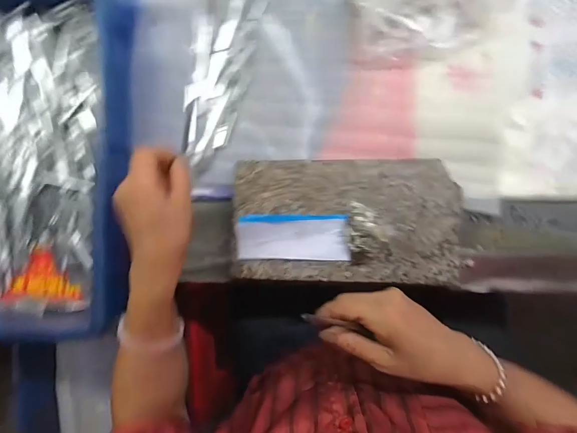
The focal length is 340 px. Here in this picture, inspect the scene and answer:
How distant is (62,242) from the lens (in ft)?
1.417

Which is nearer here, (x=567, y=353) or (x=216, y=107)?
(x=216, y=107)

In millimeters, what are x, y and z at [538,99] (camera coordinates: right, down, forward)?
(273, -127, 367)

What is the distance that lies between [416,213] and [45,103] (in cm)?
47.8

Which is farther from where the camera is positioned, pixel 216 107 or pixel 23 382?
pixel 23 382

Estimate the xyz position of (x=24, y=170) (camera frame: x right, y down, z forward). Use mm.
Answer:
(-343, -60, 439)

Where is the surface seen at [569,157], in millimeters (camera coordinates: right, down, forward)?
(302, -64, 363)

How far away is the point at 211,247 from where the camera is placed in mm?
420

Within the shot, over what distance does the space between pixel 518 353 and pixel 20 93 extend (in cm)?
147.4

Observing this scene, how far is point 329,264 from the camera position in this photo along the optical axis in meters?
0.367

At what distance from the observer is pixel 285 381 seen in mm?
394

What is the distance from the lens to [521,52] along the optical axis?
0.375 metres

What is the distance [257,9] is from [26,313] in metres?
0.499

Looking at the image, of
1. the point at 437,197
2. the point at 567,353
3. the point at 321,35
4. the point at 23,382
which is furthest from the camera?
the point at 567,353

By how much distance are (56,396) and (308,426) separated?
0.574m

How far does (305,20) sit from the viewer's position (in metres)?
0.419

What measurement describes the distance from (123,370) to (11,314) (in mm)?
230

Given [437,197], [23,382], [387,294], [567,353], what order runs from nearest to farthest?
[387,294], [437,197], [23,382], [567,353]

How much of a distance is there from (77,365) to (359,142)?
658 mm

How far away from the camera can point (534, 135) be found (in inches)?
14.47

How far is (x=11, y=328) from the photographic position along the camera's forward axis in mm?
452

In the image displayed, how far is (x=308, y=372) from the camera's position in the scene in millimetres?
412

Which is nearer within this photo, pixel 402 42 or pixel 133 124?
pixel 402 42
